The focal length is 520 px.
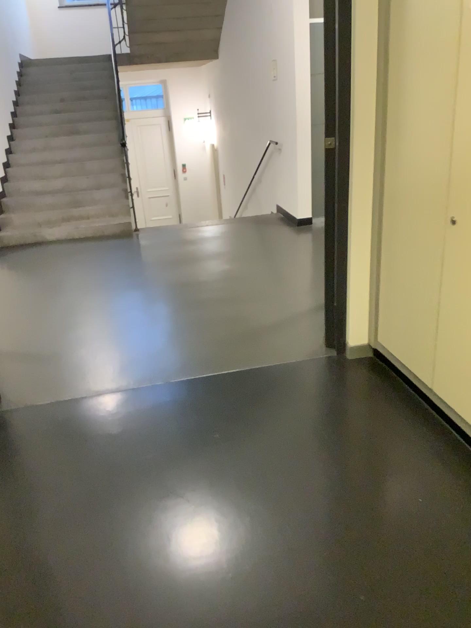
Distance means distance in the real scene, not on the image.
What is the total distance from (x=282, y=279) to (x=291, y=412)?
1.98m

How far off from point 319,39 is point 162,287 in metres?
2.44

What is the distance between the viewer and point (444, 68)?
192 cm

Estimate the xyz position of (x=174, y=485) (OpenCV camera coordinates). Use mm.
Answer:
(-246, 729, 2141)

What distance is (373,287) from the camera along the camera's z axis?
2.86 metres

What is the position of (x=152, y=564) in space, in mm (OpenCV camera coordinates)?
(-279, 872, 1781)

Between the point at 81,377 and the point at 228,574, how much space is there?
5.52 ft

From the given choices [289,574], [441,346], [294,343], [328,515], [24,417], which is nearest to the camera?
[289,574]

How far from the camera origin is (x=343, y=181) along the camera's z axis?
8.76ft

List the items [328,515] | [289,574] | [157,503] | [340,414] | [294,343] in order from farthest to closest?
1. [294,343]
2. [340,414]
3. [157,503]
4. [328,515]
5. [289,574]

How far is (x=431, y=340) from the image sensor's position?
2316mm

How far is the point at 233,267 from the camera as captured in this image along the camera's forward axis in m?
4.80

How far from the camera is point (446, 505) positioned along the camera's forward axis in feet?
6.31

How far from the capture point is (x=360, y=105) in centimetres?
250

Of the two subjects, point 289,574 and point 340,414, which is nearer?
point 289,574

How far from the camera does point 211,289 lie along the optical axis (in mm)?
4309

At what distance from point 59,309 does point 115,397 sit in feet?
5.17

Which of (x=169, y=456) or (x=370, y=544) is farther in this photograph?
(x=169, y=456)

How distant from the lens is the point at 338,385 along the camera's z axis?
9.10 feet

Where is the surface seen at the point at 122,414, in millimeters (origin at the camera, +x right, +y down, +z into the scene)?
(-569, 547, 2670)

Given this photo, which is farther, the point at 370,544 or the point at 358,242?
the point at 358,242

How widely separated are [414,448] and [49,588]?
1.50 meters

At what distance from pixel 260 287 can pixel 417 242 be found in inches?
80.8
